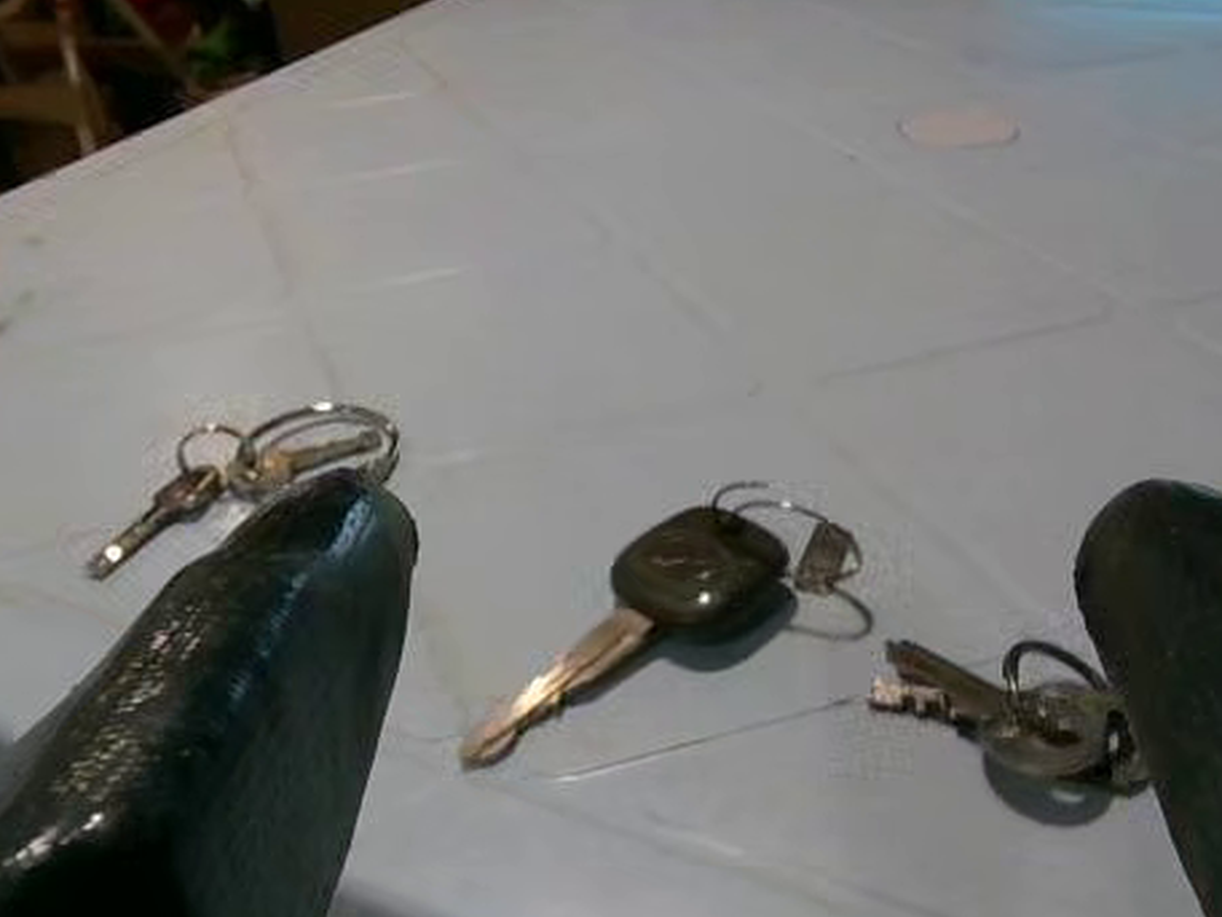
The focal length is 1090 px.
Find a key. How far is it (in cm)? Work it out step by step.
Location: (188, 494)
Opposite edges: (104, 578), (214, 468)
Apparent size = √((214 − 104)² + (578 − 468)²) = 156 px
Real size ≈ 3.8 cm
Distance = focal length × real size ÷ apparent size = 1090 × 3.8 ÷ 156 = 26.6 cm
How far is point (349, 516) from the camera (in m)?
0.088
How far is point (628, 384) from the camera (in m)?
0.294
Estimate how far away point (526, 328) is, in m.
0.322
